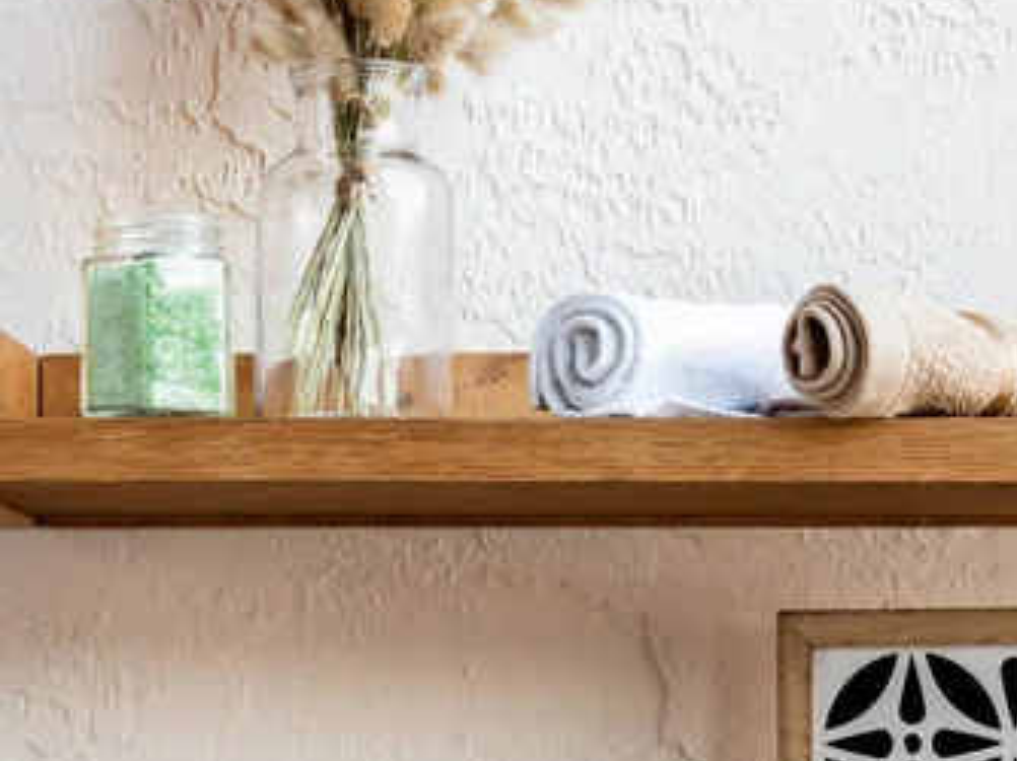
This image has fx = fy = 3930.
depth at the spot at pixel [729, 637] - 1.93 m
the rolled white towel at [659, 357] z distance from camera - 1.74 m
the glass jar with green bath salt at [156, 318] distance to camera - 1.78 m
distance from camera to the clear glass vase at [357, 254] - 1.83 m
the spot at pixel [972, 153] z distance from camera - 1.97 m
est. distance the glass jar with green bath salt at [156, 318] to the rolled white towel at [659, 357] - 0.23 m
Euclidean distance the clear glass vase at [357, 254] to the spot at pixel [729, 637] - 0.27 m
